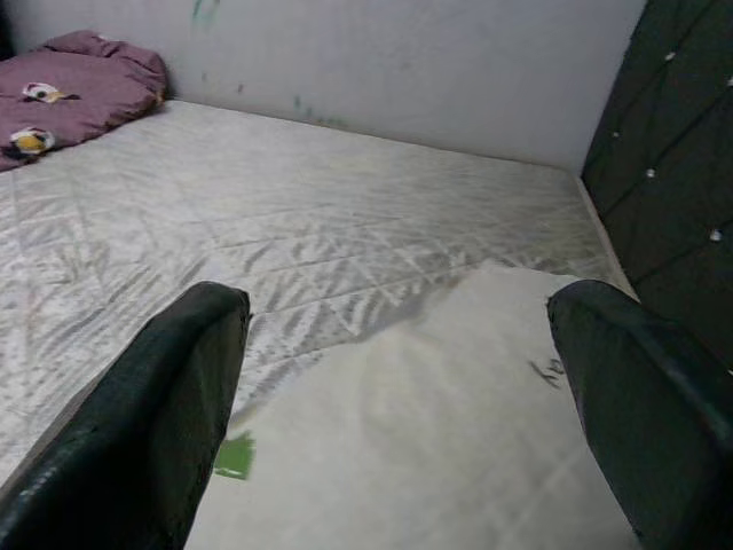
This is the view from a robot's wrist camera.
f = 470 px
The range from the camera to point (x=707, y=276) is 60.2 cm.
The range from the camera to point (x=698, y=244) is 63.4 cm.
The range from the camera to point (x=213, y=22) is 129.1 cm.
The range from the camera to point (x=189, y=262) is 73.2 cm.
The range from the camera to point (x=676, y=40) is 84.2 cm.
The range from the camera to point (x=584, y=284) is 9.8 cm.
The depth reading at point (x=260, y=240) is 81.0 cm.
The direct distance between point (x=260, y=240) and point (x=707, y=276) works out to 65.9 cm.
